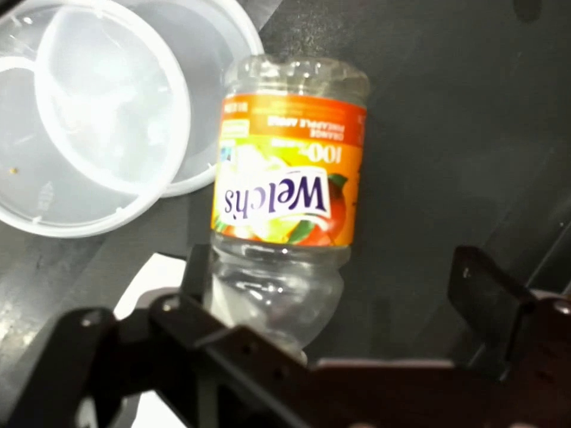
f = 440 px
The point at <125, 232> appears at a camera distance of 227 millimeters.
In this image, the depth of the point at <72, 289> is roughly 226 millimeters.
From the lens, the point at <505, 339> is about 133 millimeters away.
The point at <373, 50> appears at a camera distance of 236 millimeters.
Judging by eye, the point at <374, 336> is 237 millimeters from the camera.
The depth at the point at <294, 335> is 175 millimeters.
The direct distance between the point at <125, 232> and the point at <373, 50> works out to 164 millimeters.
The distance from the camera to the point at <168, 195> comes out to 222 millimeters.
